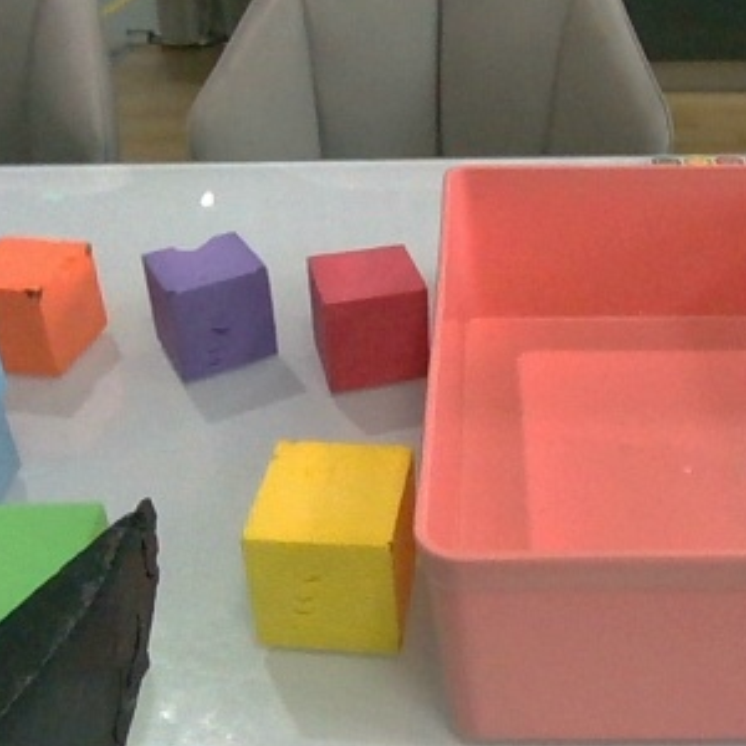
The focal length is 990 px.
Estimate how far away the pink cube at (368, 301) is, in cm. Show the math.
Actual size ~ 7.9 cm
Endpoints: (362, 251), (380, 385)
Size in pixels = sqrt((380 - 362)**2 + (385 - 251)**2) = 135 px
Depth = focal length * actual size / size in pixels = 990 * 7.9 / 135 = 57.9 cm
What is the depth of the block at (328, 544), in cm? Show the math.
Actual size ~ 8.3 cm
Endpoints: (322, 647), (334, 444)
Size in pixels = sqrt((334 - 322)**2 + (647 - 444)**2) = 203 px
Depth = focal length * actual size / size in pixels = 990 * 8.3 / 203 = 40.5 cm
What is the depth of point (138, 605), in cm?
9.4
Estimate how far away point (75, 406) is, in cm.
57.0
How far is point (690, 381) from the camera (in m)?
0.577
